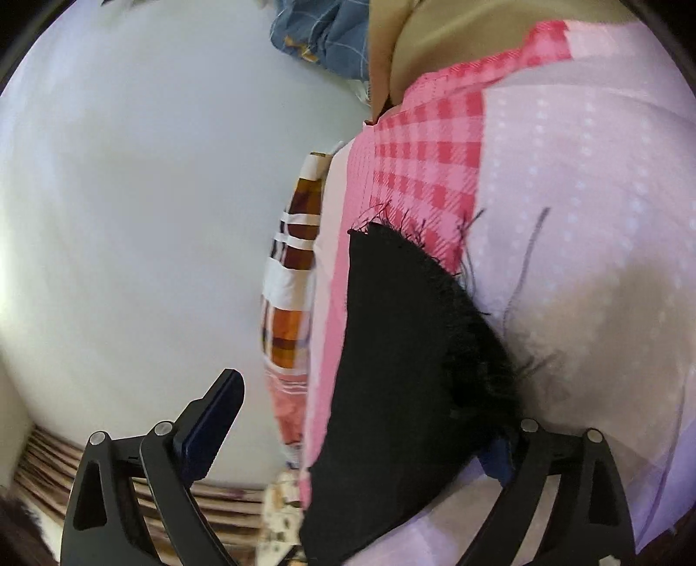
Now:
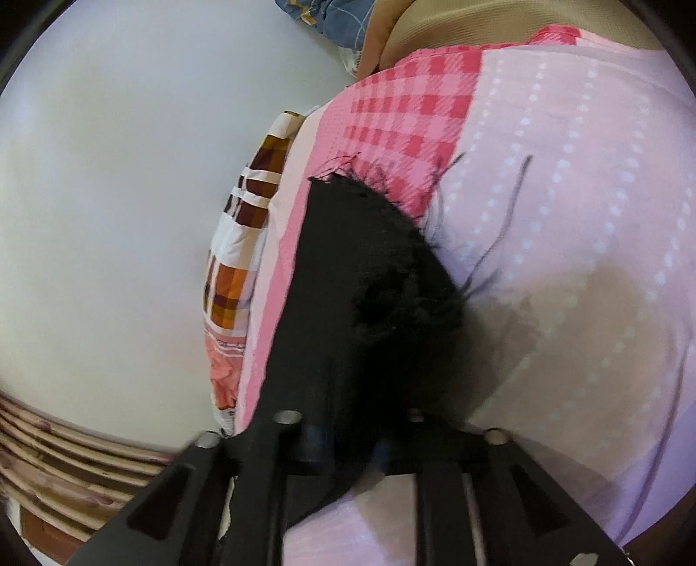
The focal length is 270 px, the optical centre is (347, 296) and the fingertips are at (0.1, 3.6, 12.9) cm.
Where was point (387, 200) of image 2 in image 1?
[425, 253]
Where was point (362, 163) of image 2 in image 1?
[395, 212]
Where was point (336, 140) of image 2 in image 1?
[366, 187]
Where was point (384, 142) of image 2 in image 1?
[411, 191]
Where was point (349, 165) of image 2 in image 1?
[384, 213]
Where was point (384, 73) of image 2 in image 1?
[397, 116]
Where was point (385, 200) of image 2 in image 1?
[422, 253]
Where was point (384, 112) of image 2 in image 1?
[405, 158]
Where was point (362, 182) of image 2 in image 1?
[398, 233]
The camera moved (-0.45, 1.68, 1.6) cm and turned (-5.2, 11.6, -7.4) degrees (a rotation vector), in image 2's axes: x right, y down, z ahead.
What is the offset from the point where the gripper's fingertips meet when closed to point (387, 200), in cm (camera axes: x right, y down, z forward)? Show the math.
Match in image 1: (425, 253)
Lens distortion: too large to triangulate
Depth by eye ~ 13.7 cm
Right of the camera ~ 2.2 cm
Down from the camera ~ -5.2 cm
From the fingertips = (right, down, depth) - fingertips = (2.2, -5.2, 13.7) - (0.1, 3.6, 12.9) = (2.1, -8.8, 0.8) cm
Between the fingers? no
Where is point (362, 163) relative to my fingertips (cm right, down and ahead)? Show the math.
Match in image 1: (395, 212)
Lens distortion: too large to triangulate
Depth by eye ~ 17.5 cm
Right of the camera ~ 1.1 cm
Down from the camera ~ -9.5 cm
From the fingertips = (right, down, depth) - fingertips = (1.1, -9.5, 17.5) - (0.1, 3.6, 12.9) = (1.0, -13.1, 4.6) cm
Between the fingers? no
